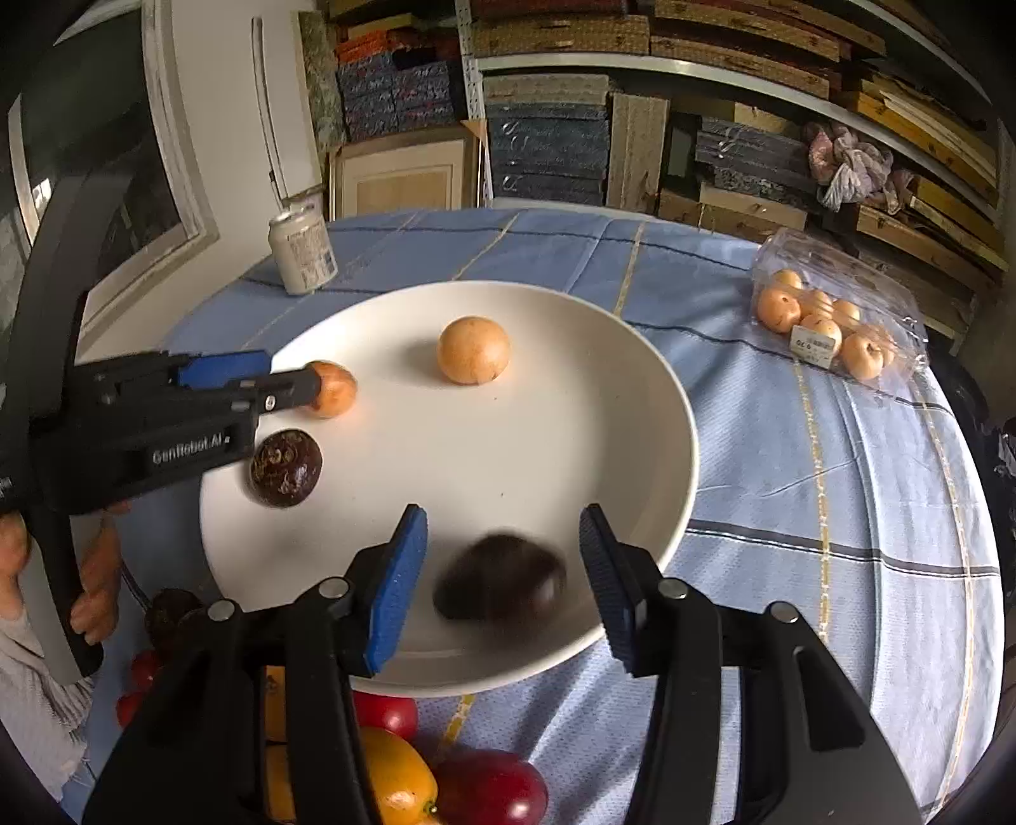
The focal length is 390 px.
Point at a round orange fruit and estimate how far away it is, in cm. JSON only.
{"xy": [474, 351], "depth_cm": 21.9}
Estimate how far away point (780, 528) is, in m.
0.157
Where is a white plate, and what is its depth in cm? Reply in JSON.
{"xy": [572, 407], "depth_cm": 21.6}
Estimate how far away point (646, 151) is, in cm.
90.6
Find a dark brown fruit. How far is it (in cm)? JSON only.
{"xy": [286, 468], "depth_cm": 17.0}
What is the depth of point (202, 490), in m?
0.154
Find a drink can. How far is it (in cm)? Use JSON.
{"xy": [303, 251], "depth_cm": 33.7}
